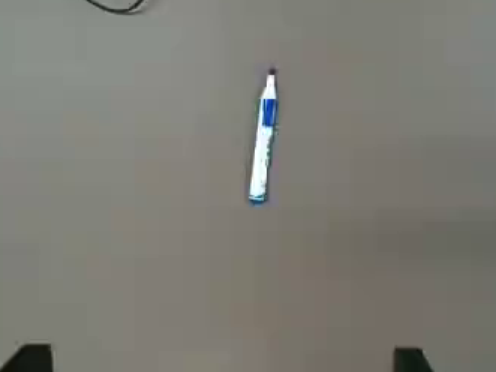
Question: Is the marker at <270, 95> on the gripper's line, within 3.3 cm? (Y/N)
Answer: N

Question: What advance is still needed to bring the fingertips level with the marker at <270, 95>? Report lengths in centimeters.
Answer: 44.4

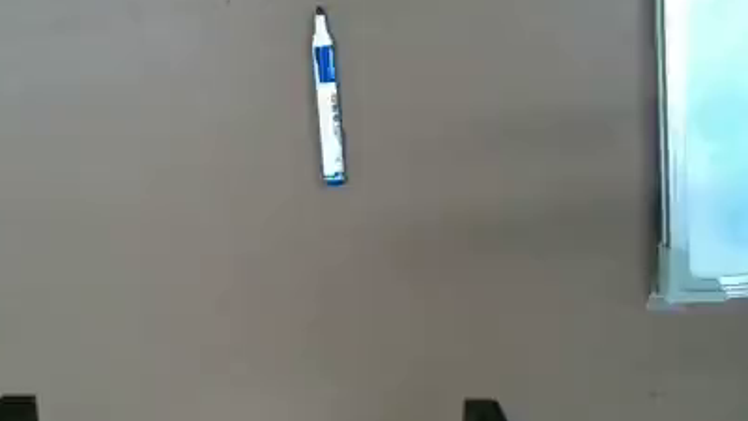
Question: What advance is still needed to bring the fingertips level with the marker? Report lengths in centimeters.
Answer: 41.1

